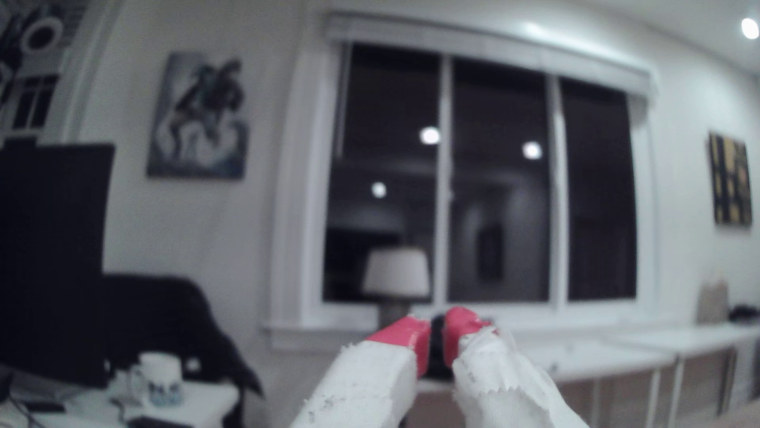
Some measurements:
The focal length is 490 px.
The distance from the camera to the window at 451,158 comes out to 150.8 centimeters.
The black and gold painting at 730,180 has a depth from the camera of 169.6 centimeters.
